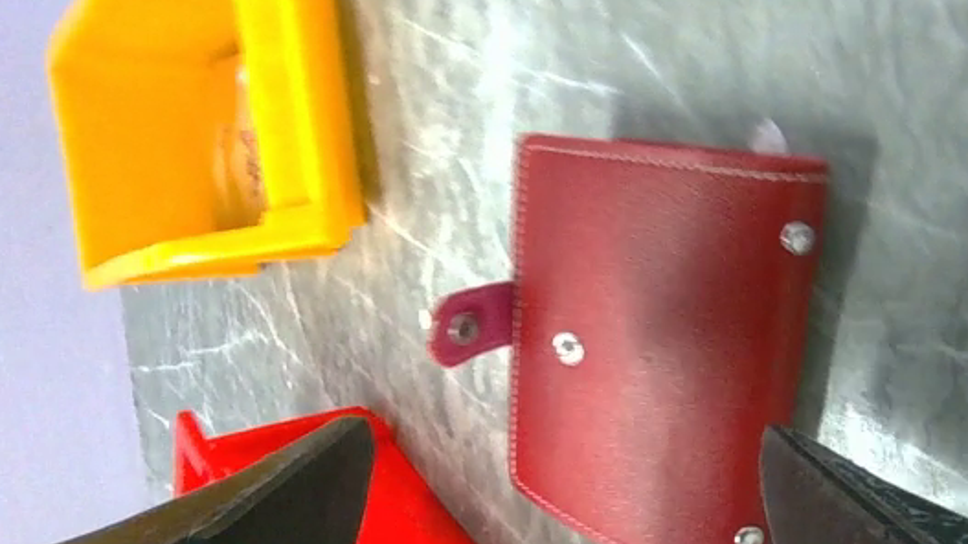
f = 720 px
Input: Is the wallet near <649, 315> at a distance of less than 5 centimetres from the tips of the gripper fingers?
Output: Yes
